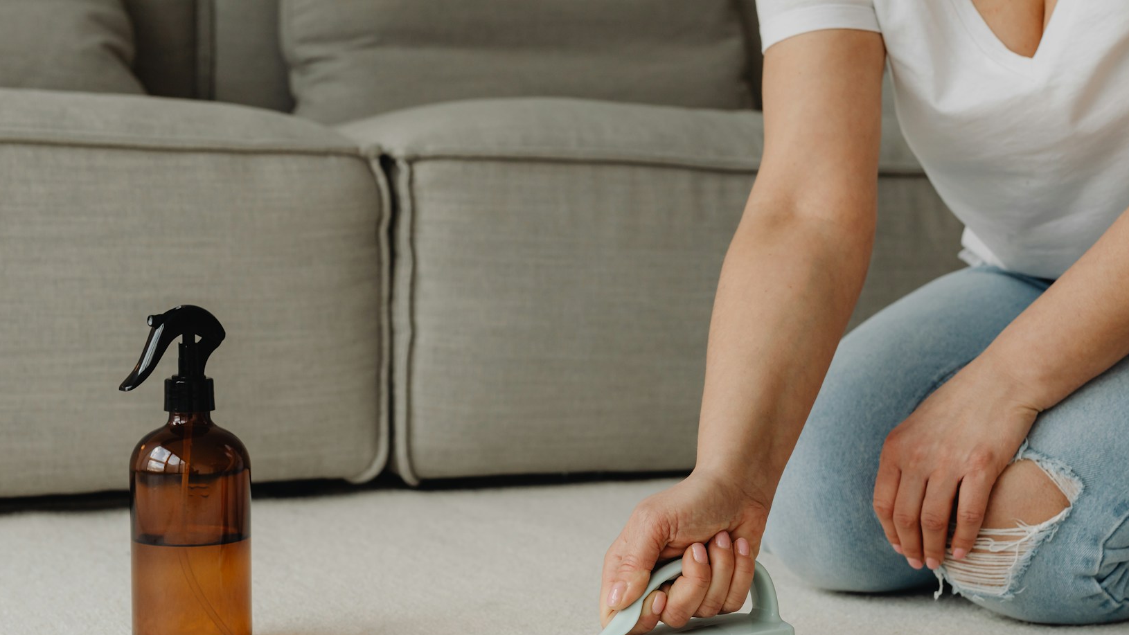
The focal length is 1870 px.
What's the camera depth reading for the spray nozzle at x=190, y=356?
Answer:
1146 millimetres
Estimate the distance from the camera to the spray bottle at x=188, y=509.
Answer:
1152 millimetres
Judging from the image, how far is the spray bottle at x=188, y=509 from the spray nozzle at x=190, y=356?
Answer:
94 millimetres
